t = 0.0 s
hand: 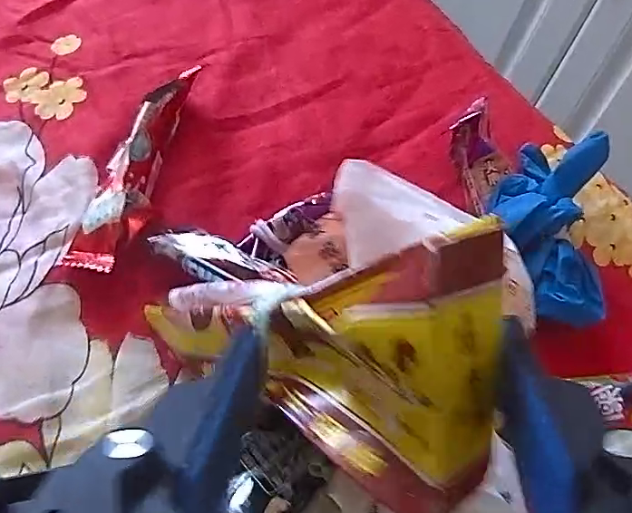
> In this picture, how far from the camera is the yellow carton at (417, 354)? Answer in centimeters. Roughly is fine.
It's about 10 cm away.
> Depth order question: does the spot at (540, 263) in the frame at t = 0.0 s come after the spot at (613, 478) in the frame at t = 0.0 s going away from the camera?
Yes.
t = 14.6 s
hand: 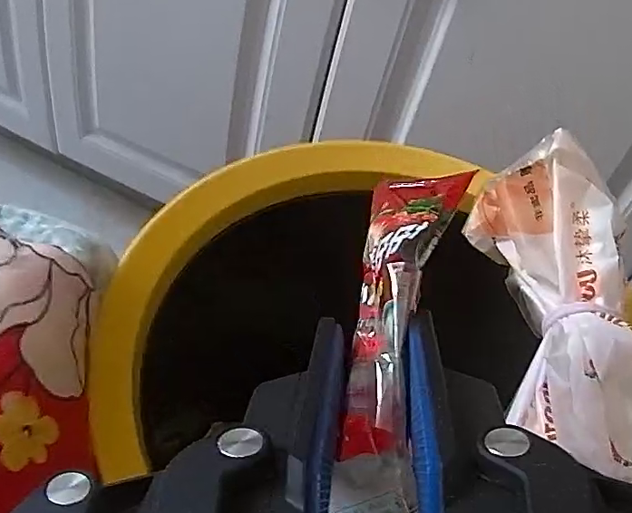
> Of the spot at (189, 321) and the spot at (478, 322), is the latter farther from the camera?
Yes.
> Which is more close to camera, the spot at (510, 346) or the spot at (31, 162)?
Looks like the spot at (510, 346).
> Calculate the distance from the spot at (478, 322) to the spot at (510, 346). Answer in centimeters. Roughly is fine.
The distance is about 3 cm.
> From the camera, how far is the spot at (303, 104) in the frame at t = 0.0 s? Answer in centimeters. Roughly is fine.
Maybe 27 cm.
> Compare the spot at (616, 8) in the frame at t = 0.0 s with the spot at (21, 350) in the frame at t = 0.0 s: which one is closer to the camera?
Should be the spot at (21, 350) in the frame at t = 0.0 s.
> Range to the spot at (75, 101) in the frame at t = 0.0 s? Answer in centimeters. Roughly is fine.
Approximately 24 cm.
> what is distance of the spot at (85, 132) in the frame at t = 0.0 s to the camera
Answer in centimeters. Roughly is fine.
23 cm, roughly.
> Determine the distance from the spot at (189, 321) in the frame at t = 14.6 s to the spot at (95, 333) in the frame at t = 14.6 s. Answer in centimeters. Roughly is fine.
Looks like 7 cm.
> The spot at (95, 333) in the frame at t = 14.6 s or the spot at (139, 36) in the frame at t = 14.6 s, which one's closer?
Should be the spot at (95, 333) in the frame at t = 14.6 s.
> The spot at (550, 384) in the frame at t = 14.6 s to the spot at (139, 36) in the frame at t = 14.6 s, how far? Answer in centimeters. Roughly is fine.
They're about 57 cm apart.
